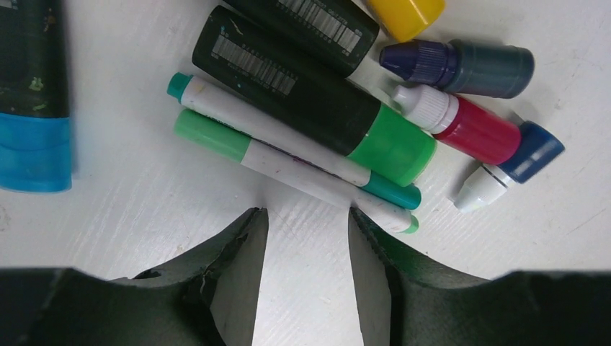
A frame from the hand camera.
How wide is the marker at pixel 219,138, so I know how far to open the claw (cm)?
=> 1.2
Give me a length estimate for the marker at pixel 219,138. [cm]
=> 12.2
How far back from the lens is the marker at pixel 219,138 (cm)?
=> 12.7
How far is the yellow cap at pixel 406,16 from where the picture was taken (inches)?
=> 4.4
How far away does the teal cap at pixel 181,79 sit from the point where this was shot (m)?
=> 0.120
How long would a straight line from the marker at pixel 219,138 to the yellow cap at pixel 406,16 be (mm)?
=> 85
